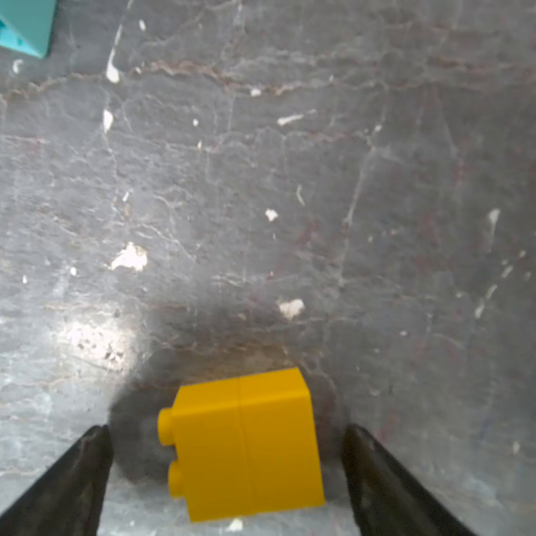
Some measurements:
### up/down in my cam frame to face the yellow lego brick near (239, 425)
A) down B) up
B) up

